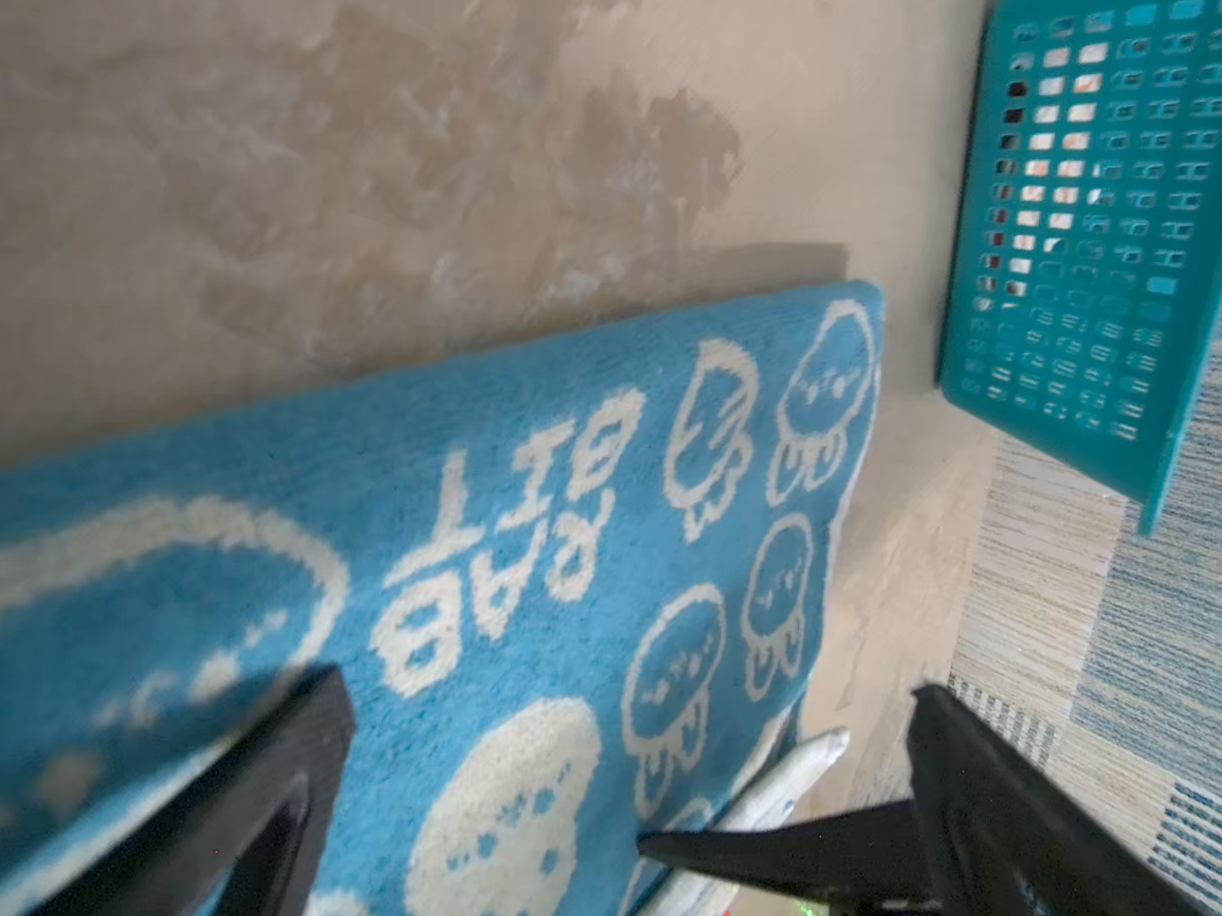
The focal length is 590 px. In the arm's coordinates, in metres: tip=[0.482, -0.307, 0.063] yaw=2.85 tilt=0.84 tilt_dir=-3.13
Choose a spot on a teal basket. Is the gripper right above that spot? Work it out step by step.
Teal basket: at (1142, 50)
Going straight down, the gripper lands at: (494, 627)
Gap right in the image ≈ 0.264 m
Gap up in the image ≈ 0.136 m
Image right, in the arm's axes = (cos(yaw), sin(yaw)) = (cos(2.85), sin(2.85)) = (-0.958, 0.287)
Image up, in the arm's axes = (-sin(yaw), cos(yaw)) = (-0.287, -0.958)
Move = gap right × image right + gap up × image up = 0.264 × (-0.958, 0.287) + 0.136 × (-0.287, -0.958) = (-0.292, -0.055) m
Goal = tip + move = (0.482, -0.307) + (-0.292, -0.055) = (0.190, -0.362) m
Length of the move = √((-0.292)² + (-0.055)²) = 0.297 m
Lined up (within 0.02 m)? 0.297 ≥ 0.02, so no
